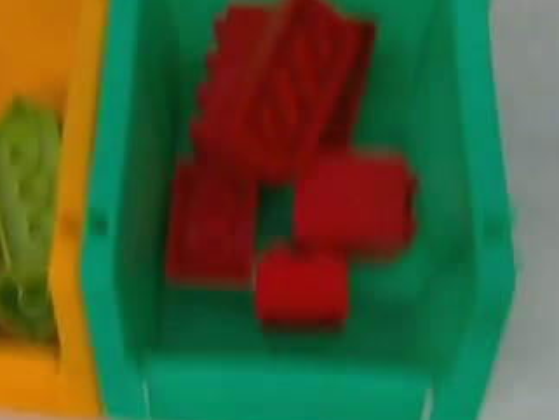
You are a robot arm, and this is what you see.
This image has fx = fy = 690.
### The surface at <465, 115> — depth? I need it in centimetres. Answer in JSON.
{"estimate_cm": 21.6}

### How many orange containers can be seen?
One

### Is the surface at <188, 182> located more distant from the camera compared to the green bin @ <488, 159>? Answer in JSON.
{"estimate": true}

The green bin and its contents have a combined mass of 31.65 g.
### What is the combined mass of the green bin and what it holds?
The green bin and its contents have a combined mass of 31.65 g.

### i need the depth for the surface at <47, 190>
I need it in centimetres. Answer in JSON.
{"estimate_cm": 25.4}

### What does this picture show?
A slightly blurry view looks down into a green bin holding several red toy bricks, beside an orange bin with lime green pieces in it.

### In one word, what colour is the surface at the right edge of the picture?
Grey

